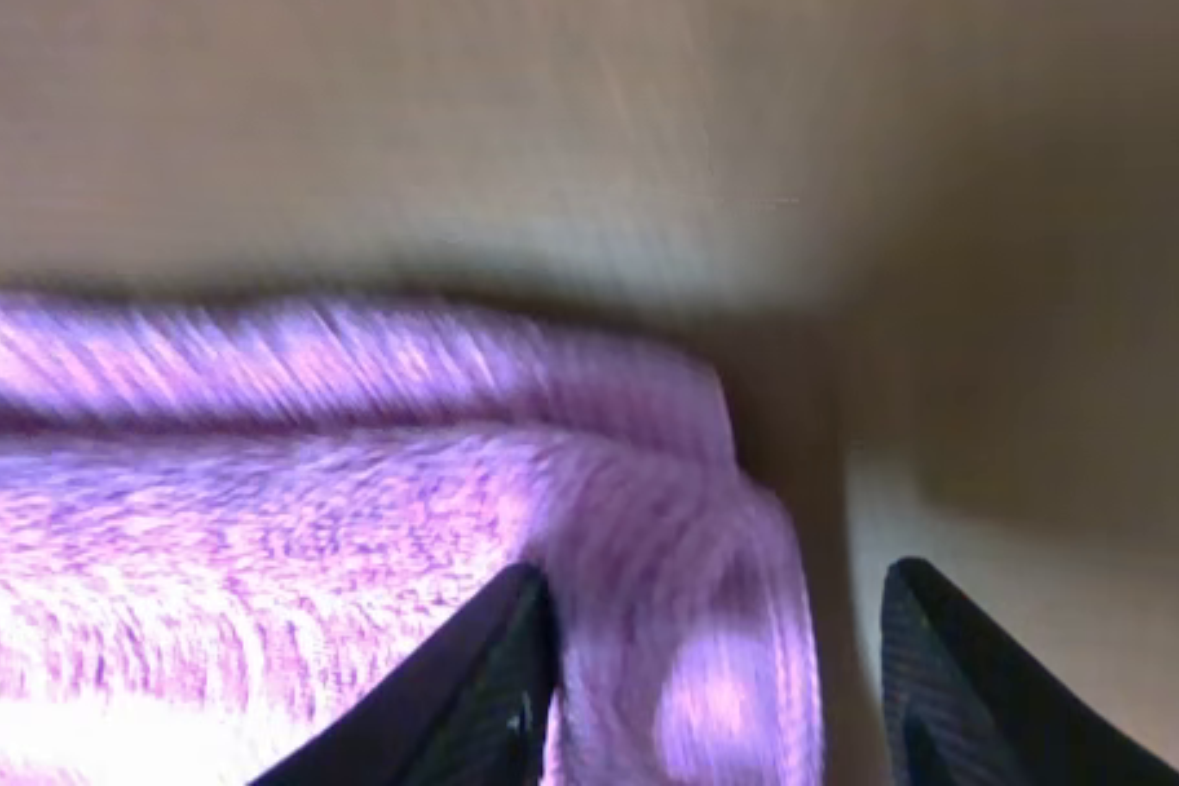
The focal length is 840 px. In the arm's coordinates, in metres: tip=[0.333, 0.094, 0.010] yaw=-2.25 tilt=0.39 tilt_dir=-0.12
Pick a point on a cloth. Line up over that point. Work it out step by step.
Cloth: pixel (210, 492)
Spot straight below the gripper: (723, 585)
Offset right in the image ≈ -0.076 m
Offset up in the image ≈ 0.005 m
Image right, in the arm's axes = (cos(yaw), sin(yaw)) = (cos(-2.25), sin(-2.25)) = (-0.628, -0.778)
Image up, in the arm's axes = (-sin(yaw), cos(yaw)) = (0.778, -0.628)
Move = offset right × image right + offset up × image up = -0.076 × (-0.628, -0.778) + 0.005 × (0.778, -0.628) = (0.052, 0.056) m
New position = tip + move = (0.333, 0.094) + (0.052, 0.056) = (0.385, 0.150) m
Length of the move = √(0.052² + 0.056²) = 0.076 m
Lined up already (within 0.02 m)? 0.076 ≥ 0.02, so no
